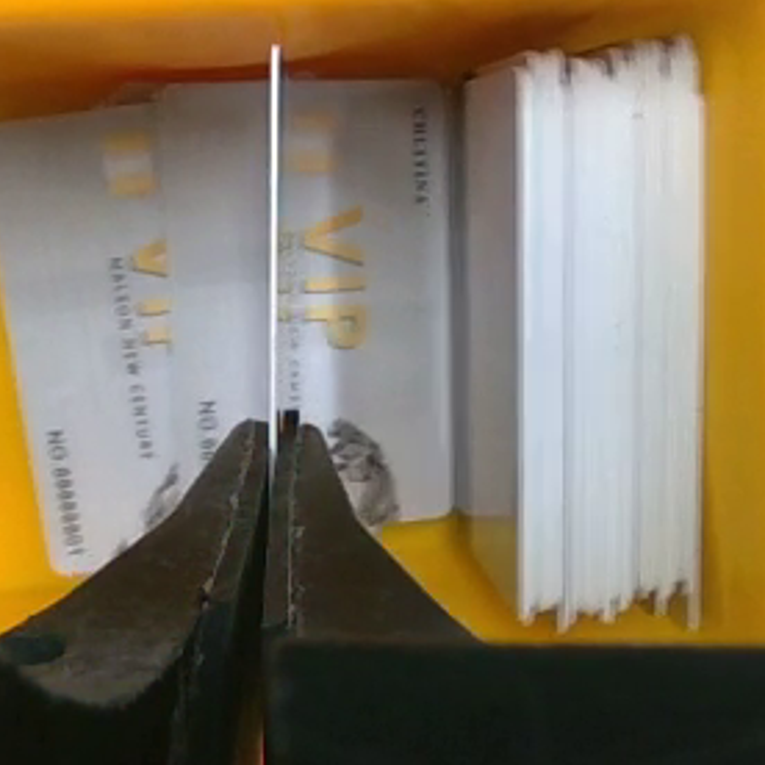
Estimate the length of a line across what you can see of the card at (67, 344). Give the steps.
Actual size ≈ 3.0 cm
Edge pixels: (11, 352), (170, 330)
Apparent size = √((170 - 11)² + (352 - 330)²) = 161 px
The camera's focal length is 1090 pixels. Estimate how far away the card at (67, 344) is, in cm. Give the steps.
Depth = focal length × actual size / apparent size = 1090 × 3.0 / 161 = 20.3 cm
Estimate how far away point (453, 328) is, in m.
0.208
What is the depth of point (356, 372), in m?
0.208
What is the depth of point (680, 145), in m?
0.159
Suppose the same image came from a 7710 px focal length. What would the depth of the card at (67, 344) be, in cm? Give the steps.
Depth = focal length × actual size / apparent size = 7710 × 3.0 / 161 = 143.7 cm
